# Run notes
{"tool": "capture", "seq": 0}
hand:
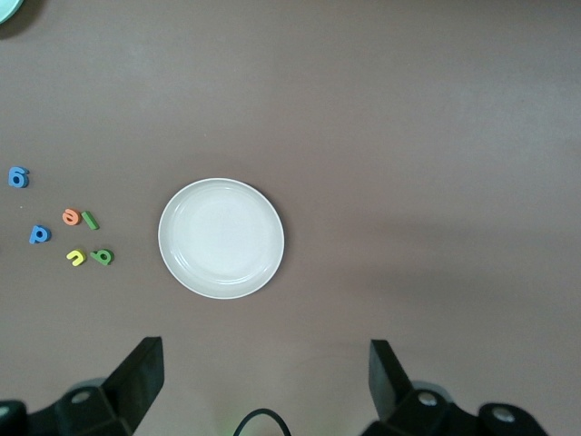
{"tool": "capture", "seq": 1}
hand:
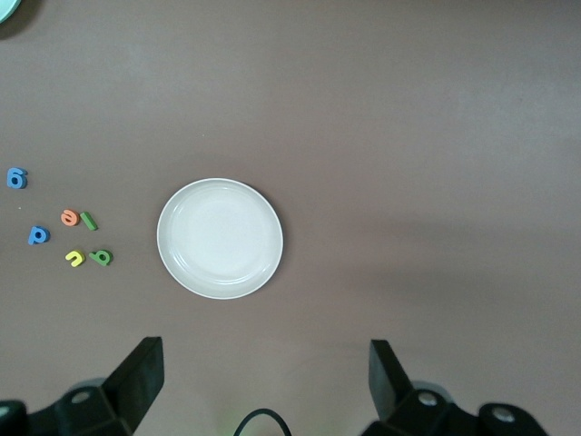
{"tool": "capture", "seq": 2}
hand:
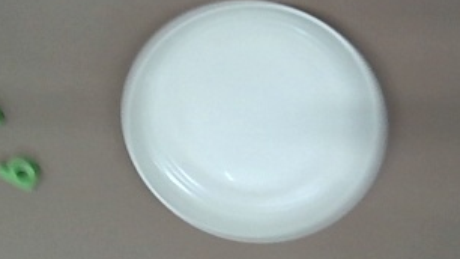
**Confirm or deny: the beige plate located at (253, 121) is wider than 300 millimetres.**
nope

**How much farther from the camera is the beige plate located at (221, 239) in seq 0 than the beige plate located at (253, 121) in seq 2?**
108 millimetres

